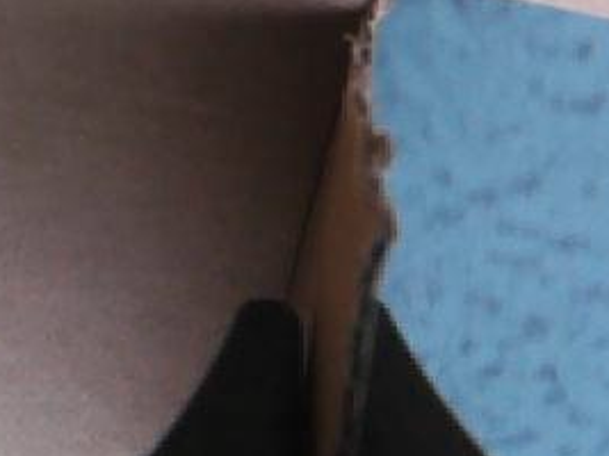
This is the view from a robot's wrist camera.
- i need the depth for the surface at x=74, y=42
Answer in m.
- 0.152 m
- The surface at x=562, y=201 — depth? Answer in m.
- 0.181 m
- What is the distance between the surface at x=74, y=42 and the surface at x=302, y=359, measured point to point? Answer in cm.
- 6.6 cm
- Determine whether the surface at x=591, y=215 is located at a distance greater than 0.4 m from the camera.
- no
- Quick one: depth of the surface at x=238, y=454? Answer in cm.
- 9.0 cm
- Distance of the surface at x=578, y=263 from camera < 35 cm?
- yes
